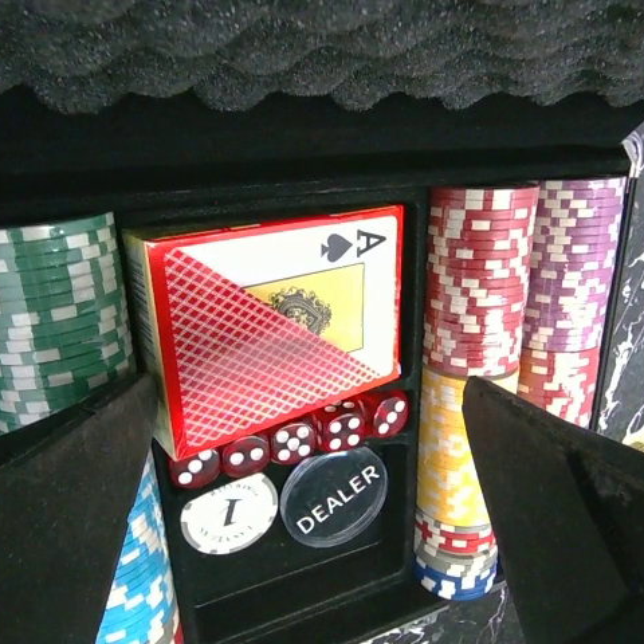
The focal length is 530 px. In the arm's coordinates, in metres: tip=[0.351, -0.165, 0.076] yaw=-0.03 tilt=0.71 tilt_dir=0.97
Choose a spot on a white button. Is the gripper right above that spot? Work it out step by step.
White button: pixel (228, 513)
Going straight down, the gripper lands at: (280, 364)
Offset right in the picture ≈ -0.012 m
Offset up in the picture ≈ -0.072 m
Picture right, in the arm's axes = (cos(yaw), sin(yaw)) = (cos(-0.03), sin(-0.03)) = (1.000, -0.030)
Picture up, in the arm's axes = (-sin(yaw), cos(yaw)) = (0.030, 1.000)
Move = offset right × picture right + offset up × picture up = -0.012 × (1.000, -0.030) + (-0.072) × (0.030, 1.000) = (-0.014, -0.072) m
New position = tip + move = (0.351, -0.165) + (-0.014, -0.072) = (0.337, -0.237) m
Length of the move = √((-0.014)² + (-0.072)²) = 0.073 m
Lined up (within 0.02 m)? 0.073 ≥ 0.02, so no
